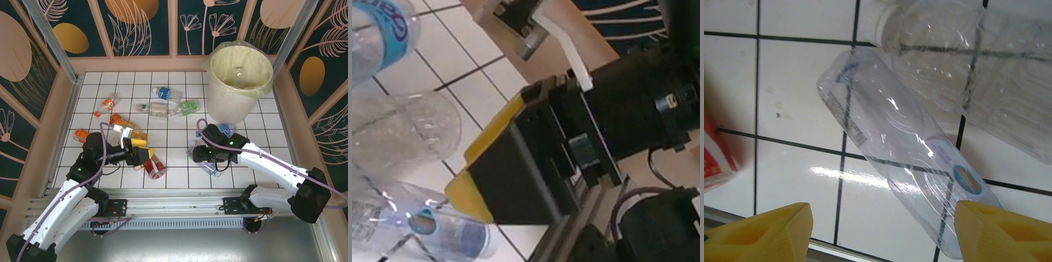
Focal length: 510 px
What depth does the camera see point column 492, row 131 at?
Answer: Around 0.364 m
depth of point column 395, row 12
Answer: Around 0.462 m
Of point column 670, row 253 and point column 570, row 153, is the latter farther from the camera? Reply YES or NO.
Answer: NO
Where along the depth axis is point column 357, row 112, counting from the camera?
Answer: Around 0.456 m
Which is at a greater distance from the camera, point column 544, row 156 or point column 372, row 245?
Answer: Point column 372, row 245
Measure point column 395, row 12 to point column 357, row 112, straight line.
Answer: Around 0.098 m
